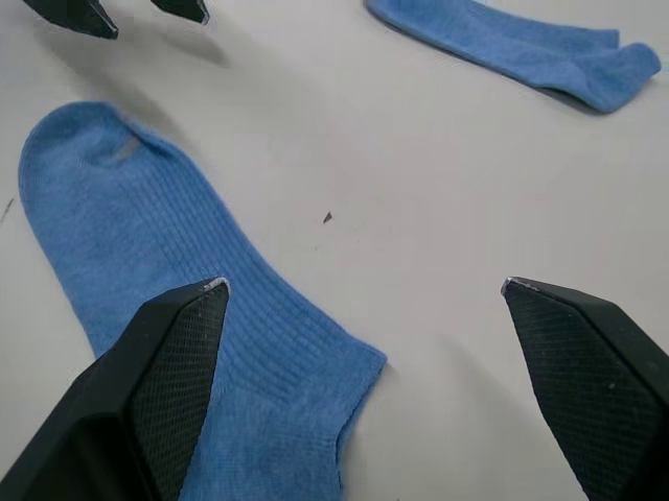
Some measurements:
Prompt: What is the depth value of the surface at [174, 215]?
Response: Roughly 0.195 metres from the viewpoint.

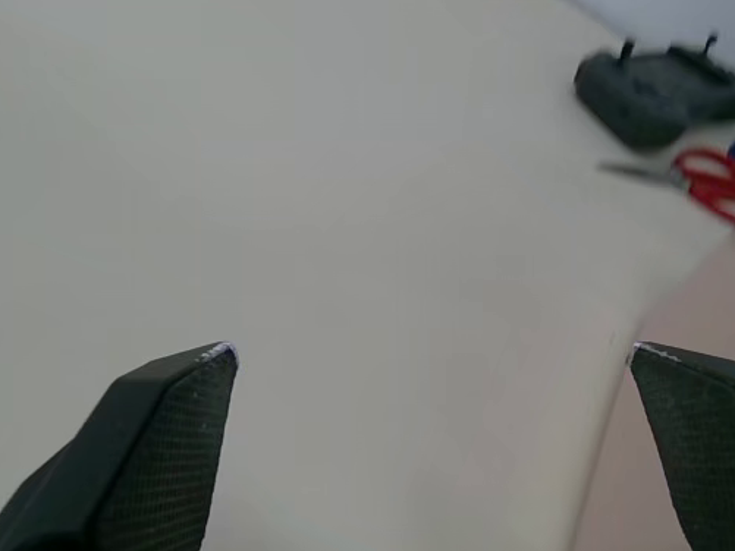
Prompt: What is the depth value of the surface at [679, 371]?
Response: Roughly 0.085 metres from the viewpoint.

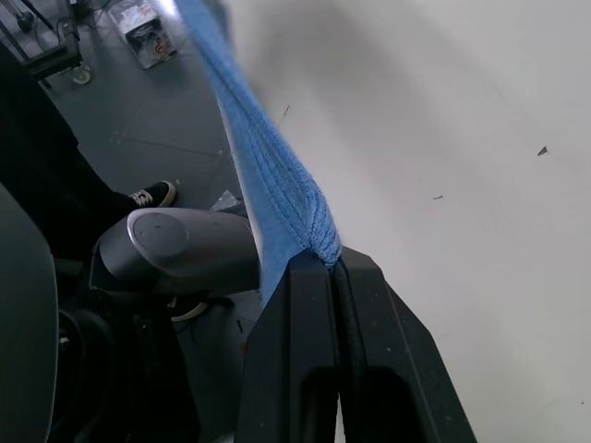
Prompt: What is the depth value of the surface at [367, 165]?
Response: Roughly 0.210 metres from the viewpoint.

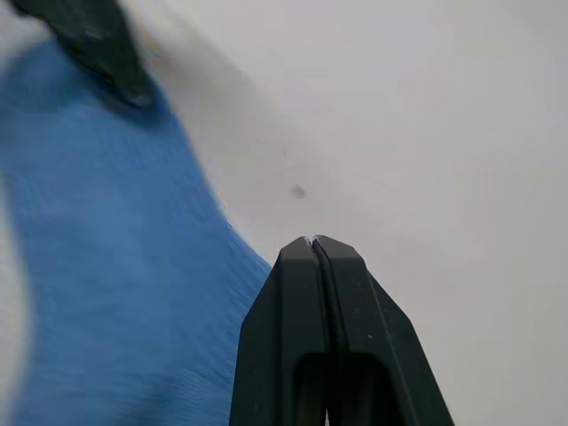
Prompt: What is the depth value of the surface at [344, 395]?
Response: Roughly 0.060 metres from the viewpoint.

